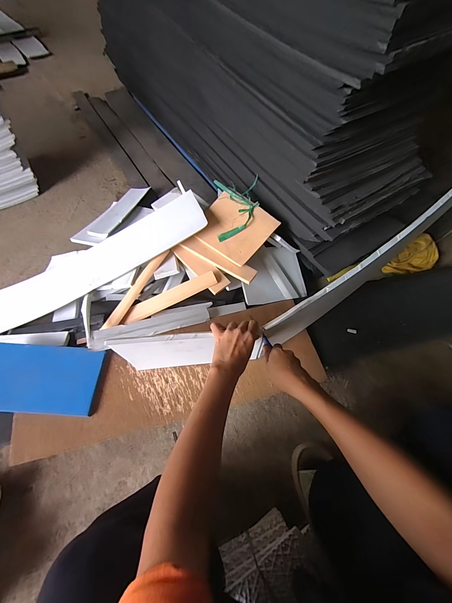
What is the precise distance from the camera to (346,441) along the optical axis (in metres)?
0.326

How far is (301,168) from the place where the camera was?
562 millimetres

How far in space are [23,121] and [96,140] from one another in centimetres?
44.7

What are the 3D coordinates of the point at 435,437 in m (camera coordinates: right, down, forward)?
(0.527, 0.344, 0.675)

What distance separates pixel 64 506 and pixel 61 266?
25.30 inches

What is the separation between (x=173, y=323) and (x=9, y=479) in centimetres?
49.4

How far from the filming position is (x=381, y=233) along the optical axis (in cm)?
81.0

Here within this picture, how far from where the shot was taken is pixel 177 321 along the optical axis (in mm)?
675

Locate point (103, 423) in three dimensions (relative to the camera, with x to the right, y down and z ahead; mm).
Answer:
(-270, 269, 588)

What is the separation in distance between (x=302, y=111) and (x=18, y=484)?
3.290 feet

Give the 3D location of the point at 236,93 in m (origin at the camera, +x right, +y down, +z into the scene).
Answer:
(0.027, -0.521, 0.672)

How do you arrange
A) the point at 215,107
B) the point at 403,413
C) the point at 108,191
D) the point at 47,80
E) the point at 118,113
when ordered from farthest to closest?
the point at 47,80 > the point at 118,113 > the point at 108,191 > the point at 215,107 > the point at 403,413

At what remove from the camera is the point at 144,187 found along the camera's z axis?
40.40 inches

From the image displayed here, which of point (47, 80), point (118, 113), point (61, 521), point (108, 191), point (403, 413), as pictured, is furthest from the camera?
point (47, 80)

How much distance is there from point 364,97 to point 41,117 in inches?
63.59

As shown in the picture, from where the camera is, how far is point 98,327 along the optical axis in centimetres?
70.3

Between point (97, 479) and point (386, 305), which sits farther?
point (386, 305)

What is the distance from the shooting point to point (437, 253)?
0.819 meters

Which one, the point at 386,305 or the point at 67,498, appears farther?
the point at 386,305

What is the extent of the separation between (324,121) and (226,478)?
75.9 cm

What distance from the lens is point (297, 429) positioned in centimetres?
63.8

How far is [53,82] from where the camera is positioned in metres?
1.584

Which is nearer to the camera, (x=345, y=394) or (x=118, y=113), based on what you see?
(x=345, y=394)
